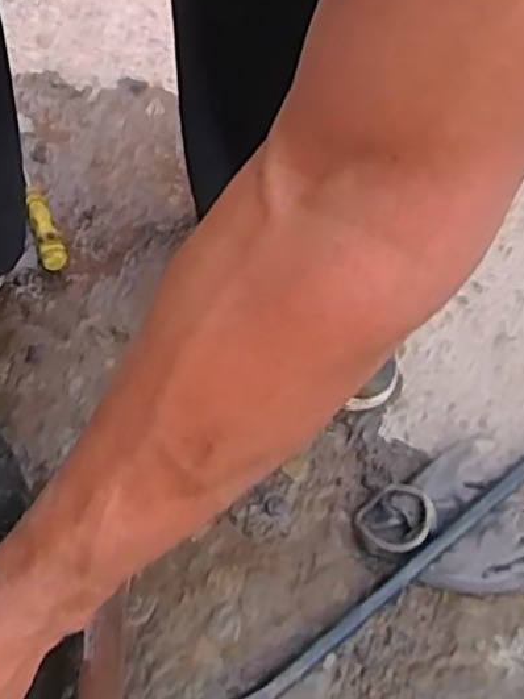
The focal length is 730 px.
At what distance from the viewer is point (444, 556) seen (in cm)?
63.0

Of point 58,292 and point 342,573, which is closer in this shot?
point 342,573

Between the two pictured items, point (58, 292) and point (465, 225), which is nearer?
point (465, 225)

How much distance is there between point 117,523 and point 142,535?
0.041 feet

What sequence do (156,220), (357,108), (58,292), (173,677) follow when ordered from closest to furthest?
(357,108) → (173,677) → (58,292) → (156,220)

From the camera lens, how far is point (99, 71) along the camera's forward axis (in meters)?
0.943

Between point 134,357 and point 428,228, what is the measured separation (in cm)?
12.5

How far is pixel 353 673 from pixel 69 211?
53.0 cm

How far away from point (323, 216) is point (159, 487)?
4.82 inches

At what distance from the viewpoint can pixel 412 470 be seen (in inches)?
26.50

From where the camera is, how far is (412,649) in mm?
598

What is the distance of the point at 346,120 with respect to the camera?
22.1 cm

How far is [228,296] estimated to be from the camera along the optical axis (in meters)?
0.254

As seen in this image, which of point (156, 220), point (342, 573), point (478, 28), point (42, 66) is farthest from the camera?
point (42, 66)

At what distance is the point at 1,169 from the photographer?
1.962ft

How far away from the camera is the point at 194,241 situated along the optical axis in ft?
0.913

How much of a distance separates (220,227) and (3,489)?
29.1 cm

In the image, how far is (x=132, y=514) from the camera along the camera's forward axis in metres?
0.291

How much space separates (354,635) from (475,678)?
9.4 centimetres

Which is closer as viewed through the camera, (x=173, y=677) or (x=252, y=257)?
(x=252, y=257)

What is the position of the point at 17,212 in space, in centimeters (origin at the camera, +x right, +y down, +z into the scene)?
(-22.2, -12.4, 63.6)

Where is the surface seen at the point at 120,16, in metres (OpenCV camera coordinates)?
(-0.205, -0.477, 1.023)

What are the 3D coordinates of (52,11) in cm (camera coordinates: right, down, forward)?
(-29.7, -47.8, 99.4)
